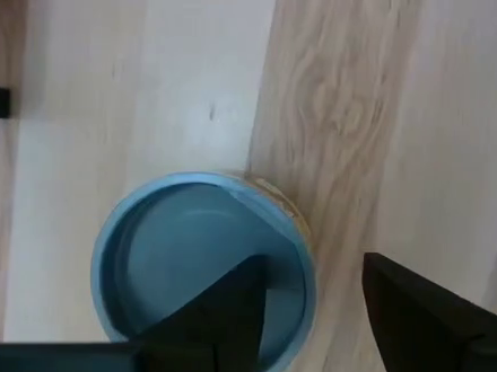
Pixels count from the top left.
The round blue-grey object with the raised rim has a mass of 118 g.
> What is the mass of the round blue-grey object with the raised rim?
Its mass is 118 g.
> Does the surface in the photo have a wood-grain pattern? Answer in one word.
Yes
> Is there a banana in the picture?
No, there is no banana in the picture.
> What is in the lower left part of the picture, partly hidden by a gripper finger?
It is a round, blue-grey object with a raised rim, like a lid or a shallow dish.
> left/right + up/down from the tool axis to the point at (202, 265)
3.2 centimeters to the left / 0.1 centimeters up.
